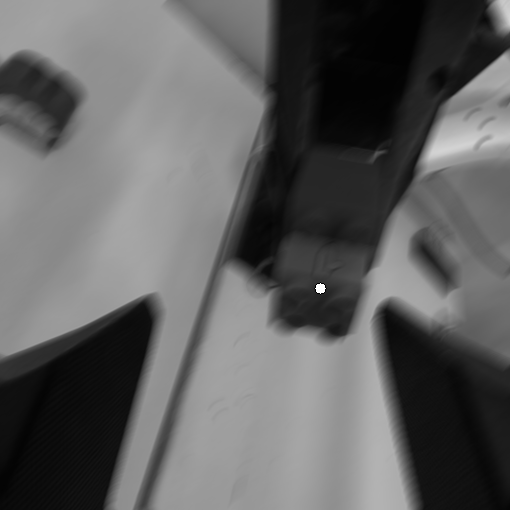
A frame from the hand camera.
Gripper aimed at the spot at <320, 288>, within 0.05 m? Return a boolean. True
